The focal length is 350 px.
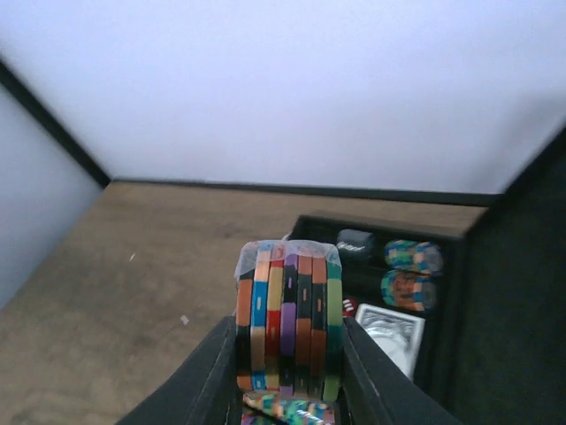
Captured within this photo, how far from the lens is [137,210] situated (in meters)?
0.67

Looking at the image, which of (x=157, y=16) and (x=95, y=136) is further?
(x=95, y=136)

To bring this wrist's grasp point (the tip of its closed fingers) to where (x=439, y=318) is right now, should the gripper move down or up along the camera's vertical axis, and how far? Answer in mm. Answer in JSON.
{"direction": "down", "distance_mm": 70}

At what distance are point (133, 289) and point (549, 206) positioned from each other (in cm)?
52.7

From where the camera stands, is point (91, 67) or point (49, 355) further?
point (91, 67)

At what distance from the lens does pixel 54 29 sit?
1.665 ft

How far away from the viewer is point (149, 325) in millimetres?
479

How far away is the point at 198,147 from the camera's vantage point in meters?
0.61

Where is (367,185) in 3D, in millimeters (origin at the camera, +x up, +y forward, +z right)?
(41, 528, 132)

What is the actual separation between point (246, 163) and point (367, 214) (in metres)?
0.23

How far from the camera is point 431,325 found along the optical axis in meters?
0.34

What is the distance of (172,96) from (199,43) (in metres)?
0.12

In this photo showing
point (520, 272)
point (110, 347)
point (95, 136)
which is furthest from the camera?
point (95, 136)

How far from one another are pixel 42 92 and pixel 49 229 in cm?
28.1

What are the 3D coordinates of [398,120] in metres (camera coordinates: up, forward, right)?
(0.111, 0.419, 0.143)

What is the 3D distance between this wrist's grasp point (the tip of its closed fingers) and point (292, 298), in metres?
0.02

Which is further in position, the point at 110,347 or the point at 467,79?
the point at 110,347

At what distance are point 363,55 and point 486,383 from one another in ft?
1.06

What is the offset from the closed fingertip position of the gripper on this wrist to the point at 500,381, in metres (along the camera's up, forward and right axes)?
(-0.079, 0.134, 0.145)

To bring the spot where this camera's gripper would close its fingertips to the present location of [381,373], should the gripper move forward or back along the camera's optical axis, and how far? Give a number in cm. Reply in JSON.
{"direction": "back", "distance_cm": 3.3}

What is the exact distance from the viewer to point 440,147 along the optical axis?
426 mm

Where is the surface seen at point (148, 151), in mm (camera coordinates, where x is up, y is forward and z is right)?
(119, 679, -263)

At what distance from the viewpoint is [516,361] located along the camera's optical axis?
21.9 cm

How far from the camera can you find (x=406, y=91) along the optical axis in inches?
15.15

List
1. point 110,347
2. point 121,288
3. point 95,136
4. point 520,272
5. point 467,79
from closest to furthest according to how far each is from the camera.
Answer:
point 520,272
point 467,79
point 110,347
point 121,288
point 95,136

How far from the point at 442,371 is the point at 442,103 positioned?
0.28m

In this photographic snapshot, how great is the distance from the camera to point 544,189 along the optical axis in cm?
25.4
